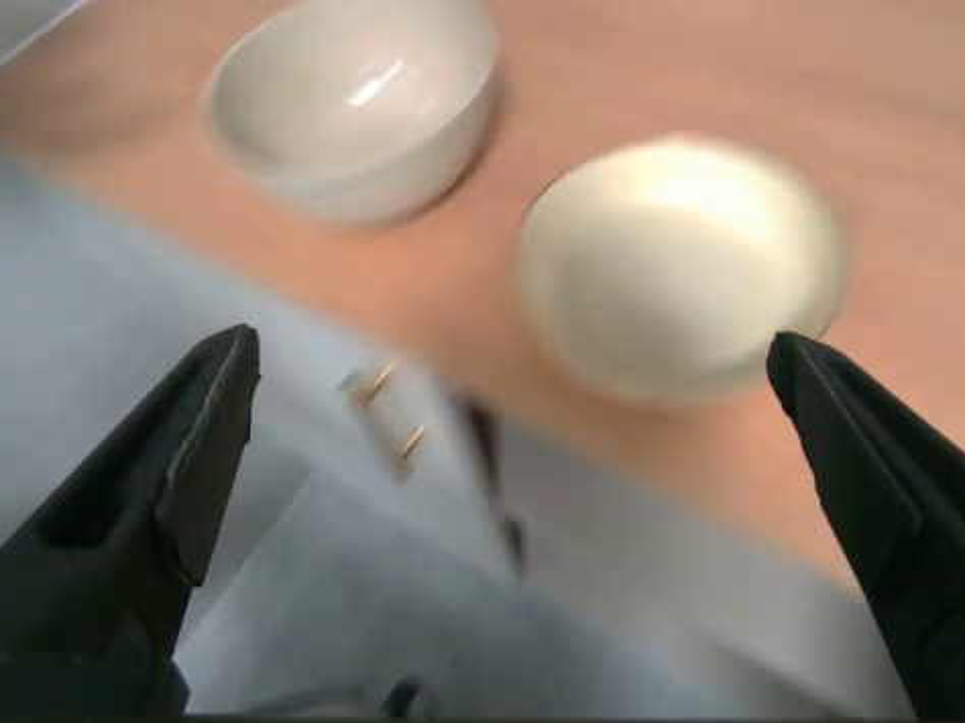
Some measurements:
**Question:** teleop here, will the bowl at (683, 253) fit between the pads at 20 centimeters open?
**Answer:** yes

